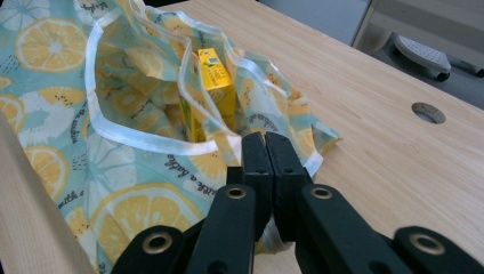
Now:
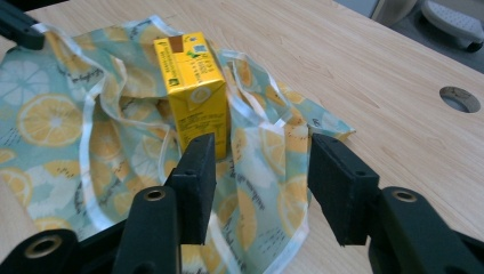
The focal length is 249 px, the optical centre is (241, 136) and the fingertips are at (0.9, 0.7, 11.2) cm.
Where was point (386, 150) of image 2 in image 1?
[369, 153]
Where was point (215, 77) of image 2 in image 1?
[227, 82]
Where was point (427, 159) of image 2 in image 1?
[404, 161]
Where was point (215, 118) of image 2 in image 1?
[225, 118]
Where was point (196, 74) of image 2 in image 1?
[213, 79]
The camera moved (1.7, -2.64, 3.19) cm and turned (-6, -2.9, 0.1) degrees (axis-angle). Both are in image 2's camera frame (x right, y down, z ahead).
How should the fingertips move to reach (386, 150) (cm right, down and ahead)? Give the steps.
Same point in image 1: (369, 153)
Lens distortion: small
With the camera's turn undone = (369, 153) rotated by (6, 2.9, -0.1) degrees = (385, 127)
Parallax in y = 127 - 150 = -23 px
Pixels from centre = 127 - 136 = -9 px
Depth = (focal length * move down - pixels from centre * move ahead) / parallax = (249 * (-2.64) - (-9) * 3.19) / (-23) = (-657.36 - (-28.71)) / (-23) = -628.65 / (-23) = 27.3 cm
Right of the camera = (x - centre x) * depth / focal length = (386 - 241) * 27.3 / 249 = 15.9 cm
Down from the camera = (y - centre y) * depth / focal length = (150 - 136) * 27.3 / 249 = 1.5 cm
Offset = (right, down, depth) - fingertips = (15.9, 1.5, 27.3) - (0.9, 0.7, 11.2) = (15.0, 0.8, 16.1) cm
If I closed now, would that point be between the fingertips? no
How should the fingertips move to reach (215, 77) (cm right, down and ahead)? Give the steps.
Same point in image 1: (227, 82)
Lens distortion: small
With the camera's turn undone = (227, 82) rotated by (6, 2.9, -0.1) degrees = (239, 54)
Parallax in x = 239 - 215 = 24 px
Pixels from centre = 239 - 241 = -2 px
Depth = (focal length * move right - pixels from centre * move ahead) / parallax = (249 * 1.7 - (-2) * 3.19) / 24 = (423.3 - (-6.38)) / 24 = 429.68 / 24 = 17.9 cm
Right of the camera = (x - centre x) * depth / focal length = (215 - 241) * 17.9 / 249 = -1.9 cm
Down from the camera = (y - centre y) * depth / focal length = (77 - 136) * 17.9 / 249 = -4.2 cm
Offset = (right, down, depth) - fingertips = (-1.9, -4.2, 17.9) - (0.9, 0.7, 11.2) = (-2.8, -4.9, 6.7) cm
If I closed now, would that point be between the fingertips? no
